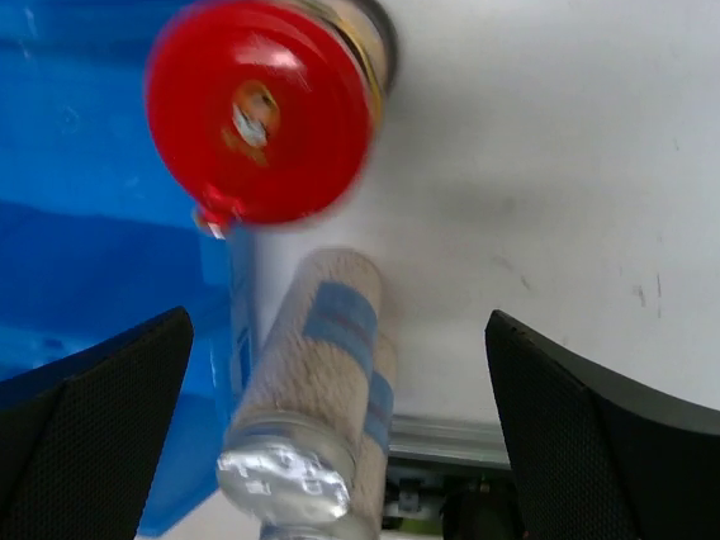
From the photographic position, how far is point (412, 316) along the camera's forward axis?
1.090 ft

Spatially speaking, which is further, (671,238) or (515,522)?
(515,522)

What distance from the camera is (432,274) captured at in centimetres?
31.3

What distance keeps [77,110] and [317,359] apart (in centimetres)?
20.0

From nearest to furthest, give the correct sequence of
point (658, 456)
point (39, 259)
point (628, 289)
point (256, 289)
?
1. point (658, 456)
2. point (39, 259)
3. point (628, 289)
4. point (256, 289)

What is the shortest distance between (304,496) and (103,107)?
0.23m

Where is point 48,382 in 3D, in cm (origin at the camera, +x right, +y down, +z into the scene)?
(-5.7, 2.0, 9.0)

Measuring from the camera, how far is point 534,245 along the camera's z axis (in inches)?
11.56

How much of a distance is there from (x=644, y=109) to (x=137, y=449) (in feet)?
0.87

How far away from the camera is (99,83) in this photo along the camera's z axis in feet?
0.88

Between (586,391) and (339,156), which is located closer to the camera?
(586,391)

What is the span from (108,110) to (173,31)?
17.8 cm

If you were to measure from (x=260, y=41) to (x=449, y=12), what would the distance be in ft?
0.48

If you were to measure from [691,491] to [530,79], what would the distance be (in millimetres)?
227

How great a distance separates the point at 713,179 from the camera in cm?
26.0

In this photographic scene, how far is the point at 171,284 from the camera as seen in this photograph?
26.1 cm

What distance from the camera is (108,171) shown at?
0.30 metres

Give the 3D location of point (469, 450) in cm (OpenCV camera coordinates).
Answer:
(8.8, 14.4, 39.8)

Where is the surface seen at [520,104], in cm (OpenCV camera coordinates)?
(8.2, -8.5, 25.2)

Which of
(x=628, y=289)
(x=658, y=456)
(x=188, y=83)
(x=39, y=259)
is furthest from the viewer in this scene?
(x=628, y=289)

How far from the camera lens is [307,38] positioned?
12.1 centimetres

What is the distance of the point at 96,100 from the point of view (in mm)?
274

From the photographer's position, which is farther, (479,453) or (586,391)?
(479,453)
